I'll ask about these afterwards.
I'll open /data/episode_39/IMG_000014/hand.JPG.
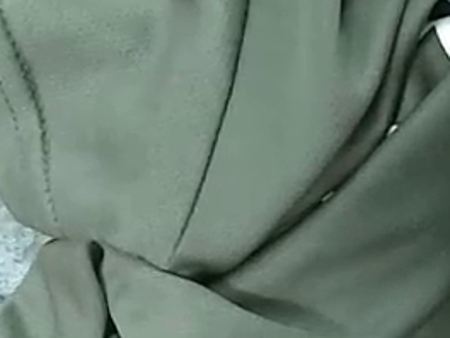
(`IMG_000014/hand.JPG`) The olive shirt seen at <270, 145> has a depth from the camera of 16.0 cm.
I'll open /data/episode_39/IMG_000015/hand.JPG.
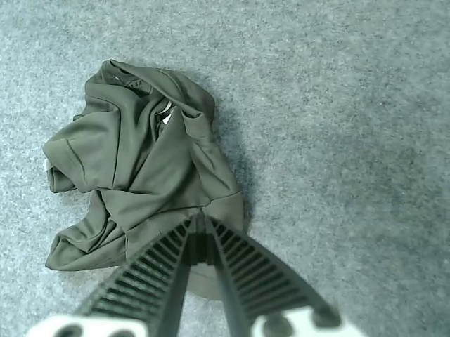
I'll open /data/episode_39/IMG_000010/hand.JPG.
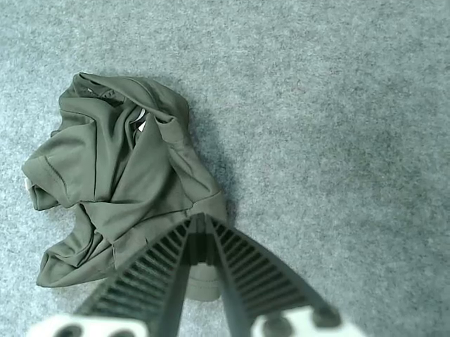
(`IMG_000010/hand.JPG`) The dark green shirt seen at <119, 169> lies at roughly 28.8 cm from the camera.
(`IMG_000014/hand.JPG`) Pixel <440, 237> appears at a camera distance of 16.9 cm.
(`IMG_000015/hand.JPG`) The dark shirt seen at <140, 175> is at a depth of 29.0 cm.
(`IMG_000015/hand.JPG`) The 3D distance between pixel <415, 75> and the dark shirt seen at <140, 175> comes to 27.2 cm.
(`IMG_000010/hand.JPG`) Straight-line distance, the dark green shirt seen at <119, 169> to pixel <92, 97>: 8.8 cm.
